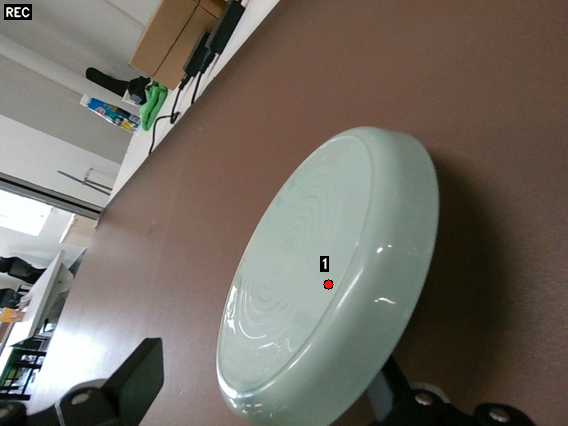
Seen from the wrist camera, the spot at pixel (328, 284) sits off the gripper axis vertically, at four centimetres up.
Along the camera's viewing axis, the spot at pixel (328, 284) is thirteen centimetres out.
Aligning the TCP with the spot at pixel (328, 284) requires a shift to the right.
